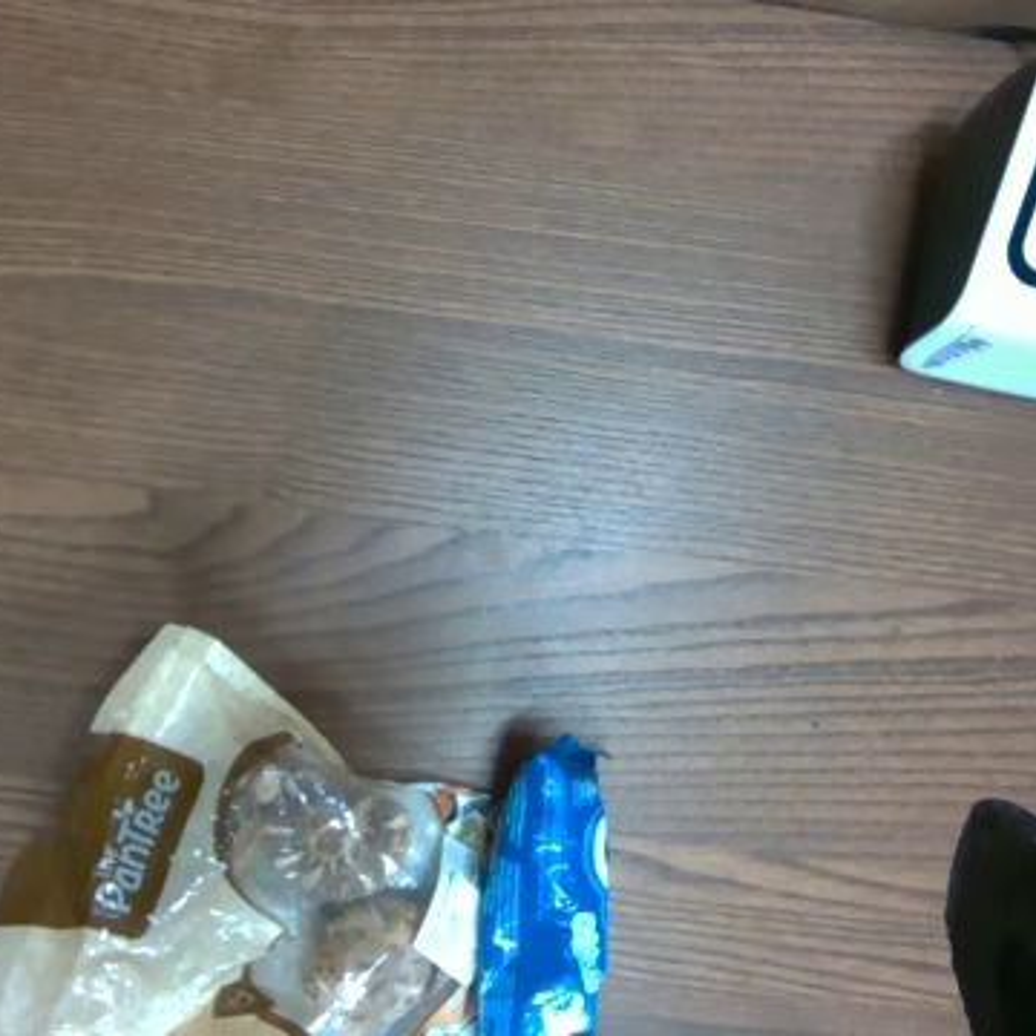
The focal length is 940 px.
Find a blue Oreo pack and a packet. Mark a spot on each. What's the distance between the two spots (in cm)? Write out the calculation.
Blue Oreo pack: at (545, 887), depth ≈ 35.0 cm
Packet: at (240, 902), depth ≈ 34.9 cm
Offset across the image ≈ 11.4 cm
Depth offset = 35.0 - 34.9 = 0.1 cm
Straight-line distance = √(offset across the image² + depth offset²) = √(11.4² + 0.1²) = 11.4 cm
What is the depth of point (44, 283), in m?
0.40
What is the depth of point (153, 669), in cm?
35.4
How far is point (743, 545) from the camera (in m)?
0.41
